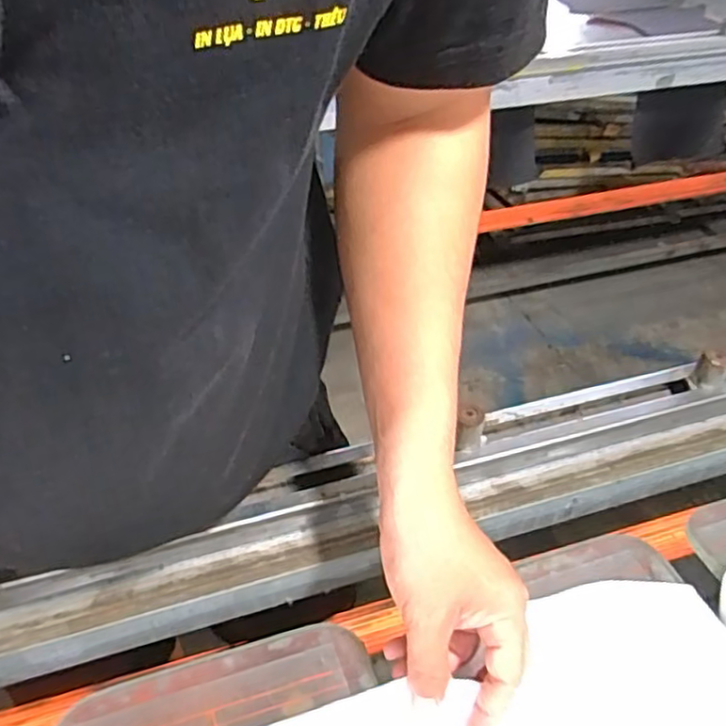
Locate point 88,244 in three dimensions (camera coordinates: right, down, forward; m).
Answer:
(-0.091, -0.038, 0.225)

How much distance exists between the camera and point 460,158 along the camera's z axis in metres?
0.378

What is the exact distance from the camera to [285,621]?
0.709 m

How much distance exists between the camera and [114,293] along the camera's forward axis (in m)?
0.238

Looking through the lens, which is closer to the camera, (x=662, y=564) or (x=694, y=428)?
(x=662, y=564)

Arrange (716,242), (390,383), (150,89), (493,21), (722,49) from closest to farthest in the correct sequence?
1. (150,89)
2. (493,21)
3. (390,383)
4. (722,49)
5. (716,242)

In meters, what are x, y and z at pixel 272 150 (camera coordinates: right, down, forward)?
(-0.032, -0.073, 0.240)

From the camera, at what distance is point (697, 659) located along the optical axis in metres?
0.428

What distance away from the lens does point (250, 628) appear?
70.2 centimetres

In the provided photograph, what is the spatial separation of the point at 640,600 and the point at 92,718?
36.3 cm

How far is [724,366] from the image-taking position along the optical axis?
0.572m

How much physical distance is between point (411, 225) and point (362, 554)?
0.243 metres

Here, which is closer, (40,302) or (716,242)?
(40,302)

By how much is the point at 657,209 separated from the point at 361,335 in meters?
2.212

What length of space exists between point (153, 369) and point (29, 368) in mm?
45

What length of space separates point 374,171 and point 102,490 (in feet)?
0.719

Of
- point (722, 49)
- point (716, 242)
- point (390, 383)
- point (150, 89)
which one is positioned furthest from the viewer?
point (716, 242)

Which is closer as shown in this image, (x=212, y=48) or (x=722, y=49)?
(x=212, y=48)

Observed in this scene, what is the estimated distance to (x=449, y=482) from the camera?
0.389 m

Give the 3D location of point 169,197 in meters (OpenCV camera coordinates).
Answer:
(-0.065, -0.055, 0.229)

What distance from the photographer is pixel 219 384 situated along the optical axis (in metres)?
0.316

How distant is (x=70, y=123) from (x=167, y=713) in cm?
34.0

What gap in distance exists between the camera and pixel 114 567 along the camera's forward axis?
0.452 metres
